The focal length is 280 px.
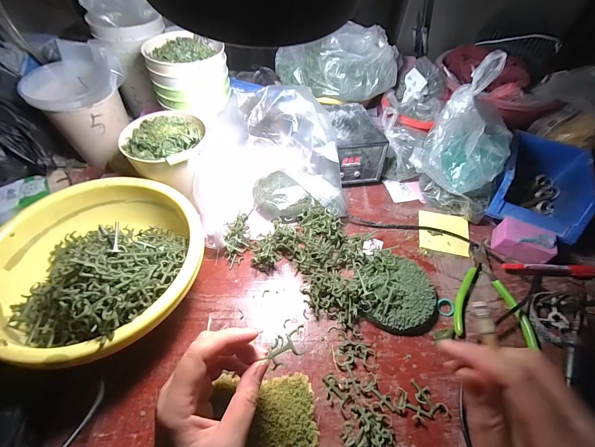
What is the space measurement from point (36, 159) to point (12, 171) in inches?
1.77

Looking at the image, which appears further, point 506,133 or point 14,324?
point 506,133

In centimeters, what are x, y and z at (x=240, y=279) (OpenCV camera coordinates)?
(-8.0, 7.9, 39.2)

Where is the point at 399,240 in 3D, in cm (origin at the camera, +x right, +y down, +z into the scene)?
(16.1, 2.6, 44.0)

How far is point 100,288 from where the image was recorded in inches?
10.49

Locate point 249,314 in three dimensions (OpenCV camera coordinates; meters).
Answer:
(-0.063, 0.118, 0.363)

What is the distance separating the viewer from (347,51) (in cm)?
49.0

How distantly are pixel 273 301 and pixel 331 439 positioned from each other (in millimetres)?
162

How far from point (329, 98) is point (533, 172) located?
39.1 cm

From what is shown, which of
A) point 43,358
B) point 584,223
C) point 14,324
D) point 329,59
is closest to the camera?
point 43,358

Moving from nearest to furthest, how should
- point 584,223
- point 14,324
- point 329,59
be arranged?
point 14,324
point 584,223
point 329,59

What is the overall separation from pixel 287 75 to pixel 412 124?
0.858 ft

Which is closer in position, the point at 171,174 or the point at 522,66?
the point at 171,174

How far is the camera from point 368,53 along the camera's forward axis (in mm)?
501

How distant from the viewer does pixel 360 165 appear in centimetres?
47.1

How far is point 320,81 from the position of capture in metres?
0.519

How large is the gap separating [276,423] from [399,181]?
415 mm

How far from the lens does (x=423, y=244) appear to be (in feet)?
1.431

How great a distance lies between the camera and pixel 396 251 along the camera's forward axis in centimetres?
42.7

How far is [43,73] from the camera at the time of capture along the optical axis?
44.0 centimetres

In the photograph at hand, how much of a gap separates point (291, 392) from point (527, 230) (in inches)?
15.80

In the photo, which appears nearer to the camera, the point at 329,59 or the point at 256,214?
the point at 256,214

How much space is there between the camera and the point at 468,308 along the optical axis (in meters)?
0.378
